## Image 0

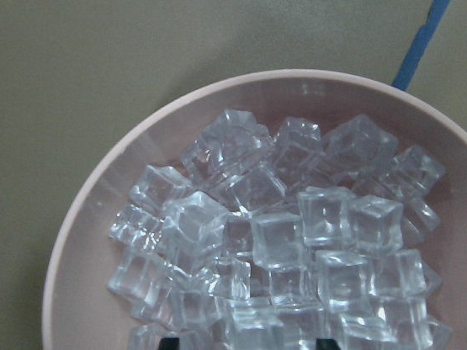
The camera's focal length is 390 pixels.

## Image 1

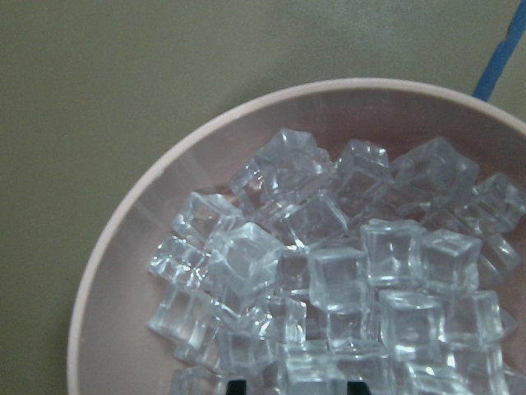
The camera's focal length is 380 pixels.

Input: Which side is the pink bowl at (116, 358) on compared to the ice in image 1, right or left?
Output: Left.
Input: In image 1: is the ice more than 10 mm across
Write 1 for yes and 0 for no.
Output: 1
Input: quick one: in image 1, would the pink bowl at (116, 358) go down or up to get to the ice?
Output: Up.
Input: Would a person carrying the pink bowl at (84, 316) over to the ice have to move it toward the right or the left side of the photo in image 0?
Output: Right.
